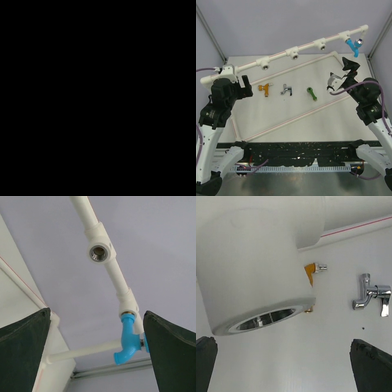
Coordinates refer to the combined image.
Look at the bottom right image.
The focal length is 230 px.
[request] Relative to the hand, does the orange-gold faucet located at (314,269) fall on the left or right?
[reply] Right for the orange-gold faucet located at (314,269).
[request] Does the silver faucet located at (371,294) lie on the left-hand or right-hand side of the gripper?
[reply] That's right.
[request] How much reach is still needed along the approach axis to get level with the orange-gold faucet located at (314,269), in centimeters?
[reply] Estimated 30.5 centimeters.
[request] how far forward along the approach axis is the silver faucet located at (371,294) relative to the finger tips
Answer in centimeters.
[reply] About 26.1 centimeters, forward only.
